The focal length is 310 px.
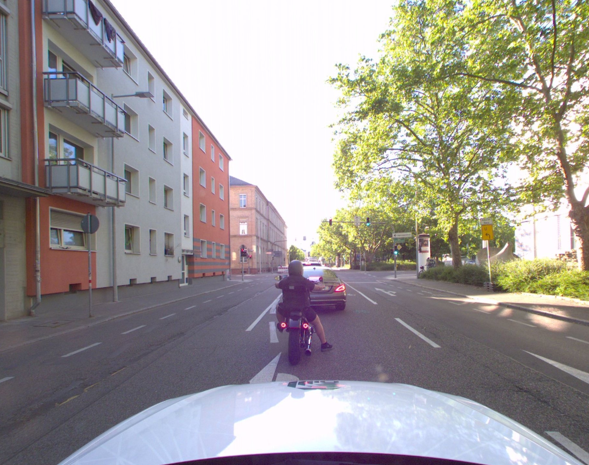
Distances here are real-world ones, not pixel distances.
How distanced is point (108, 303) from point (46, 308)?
2623mm

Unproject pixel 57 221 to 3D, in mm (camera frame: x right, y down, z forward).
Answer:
(-8184, -333, 11375)

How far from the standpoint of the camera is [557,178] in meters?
13.5

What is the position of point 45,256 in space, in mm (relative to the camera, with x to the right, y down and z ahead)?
(-7888, 798, 10332)

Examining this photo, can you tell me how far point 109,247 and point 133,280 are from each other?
2478mm

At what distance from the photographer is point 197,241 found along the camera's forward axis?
23486 mm

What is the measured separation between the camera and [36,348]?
6.45 m

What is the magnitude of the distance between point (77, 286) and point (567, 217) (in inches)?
708

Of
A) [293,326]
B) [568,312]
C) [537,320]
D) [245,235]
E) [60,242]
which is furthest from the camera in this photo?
[245,235]

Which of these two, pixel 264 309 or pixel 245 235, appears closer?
pixel 264 309

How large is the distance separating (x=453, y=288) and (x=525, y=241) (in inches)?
853

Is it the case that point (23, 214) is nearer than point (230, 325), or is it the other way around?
point (230, 325)

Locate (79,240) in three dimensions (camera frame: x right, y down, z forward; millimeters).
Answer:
(-8308, 352, 12612)

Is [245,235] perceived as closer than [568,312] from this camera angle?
No

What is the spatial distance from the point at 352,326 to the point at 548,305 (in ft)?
23.7

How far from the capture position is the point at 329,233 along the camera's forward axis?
254ft

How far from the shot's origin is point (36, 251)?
32.5 ft

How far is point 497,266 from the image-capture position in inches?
596

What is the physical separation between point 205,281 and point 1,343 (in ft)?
59.9

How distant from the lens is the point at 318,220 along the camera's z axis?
7585 cm

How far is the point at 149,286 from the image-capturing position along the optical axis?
16768mm

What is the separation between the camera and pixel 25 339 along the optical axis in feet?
23.9

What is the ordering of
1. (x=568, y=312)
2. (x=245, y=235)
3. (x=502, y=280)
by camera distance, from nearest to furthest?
(x=568, y=312) → (x=502, y=280) → (x=245, y=235)
